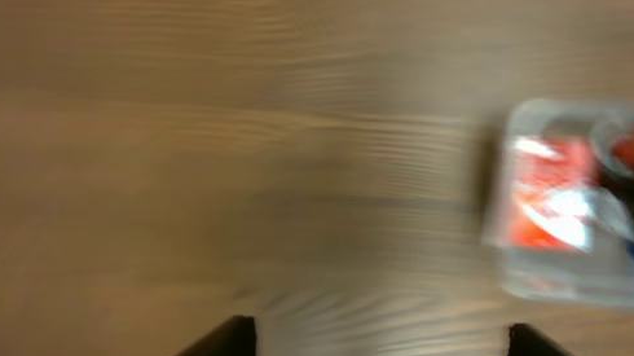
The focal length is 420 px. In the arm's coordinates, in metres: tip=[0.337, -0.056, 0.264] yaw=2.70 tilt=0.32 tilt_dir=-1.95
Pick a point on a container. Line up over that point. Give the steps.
Container: pixel (601, 277)
Spot straight below the gripper: (385, 187)
Error right in the image ≈ 0.193 m
Error up in the image ≈ -0.078 m
Image right, in the arm's axes = (cos(yaw), sin(yaw)) = (cos(2.70), sin(2.70)) = (-0.904, 0.427)
Image up, in the arm's axes = (-sin(yaw), cos(yaw)) = (-0.427, -0.904)
Move = error right × image right + error up × image up = 0.193 × (-0.904, 0.427) + (-0.078) × (-0.427, -0.904) = (-0.141, 0.153) m
Target = tip + move = (0.337, -0.056) + (-0.141, 0.153) = (0.196, 0.097) m
Length of the move = √((-0.141)² + 0.153²) = 0.208 m
Lined up already (within 0.02 m)? 0.208 ≥ 0.02, so no
